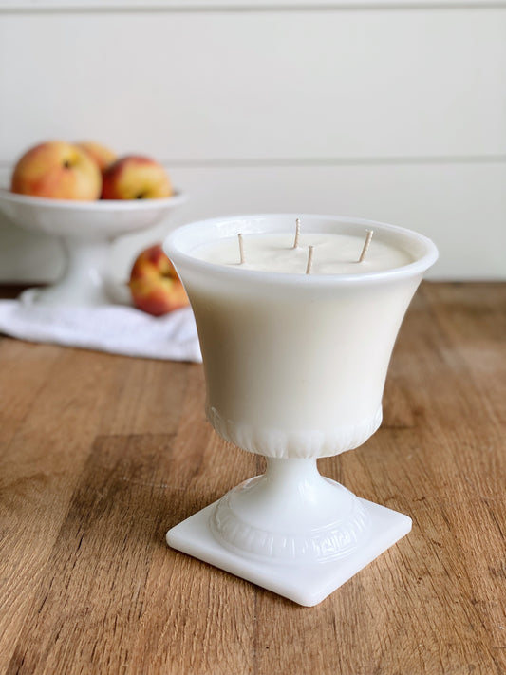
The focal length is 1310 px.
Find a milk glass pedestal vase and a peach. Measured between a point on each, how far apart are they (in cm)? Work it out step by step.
Milk glass pedestal vase: pixel (296, 391), depth ≈ 58.5 cm
Peach: pixel (57, 173), depth ≈ 94.4 cm
Difference across the image ≈ 21.5 cm
Depth difference = 94.4 - 58.5 = 35.9 cm
Total distance = √(difference across the image² + depth difference²) = √(21.5² + 35.9²) = 41.8 cm
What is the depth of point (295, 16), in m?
1.051
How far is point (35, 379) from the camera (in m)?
0.862
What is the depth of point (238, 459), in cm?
72.7
